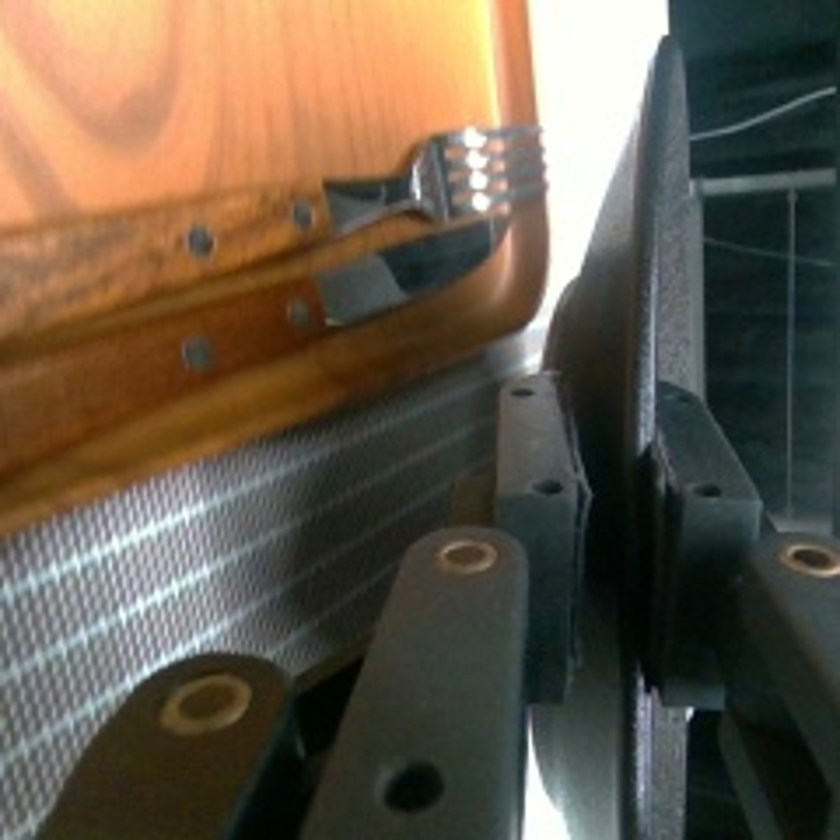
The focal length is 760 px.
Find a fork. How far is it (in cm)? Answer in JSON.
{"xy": [474, 173], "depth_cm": 22.9}
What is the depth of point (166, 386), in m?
0.128
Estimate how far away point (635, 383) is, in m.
0.097
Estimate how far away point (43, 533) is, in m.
0.122
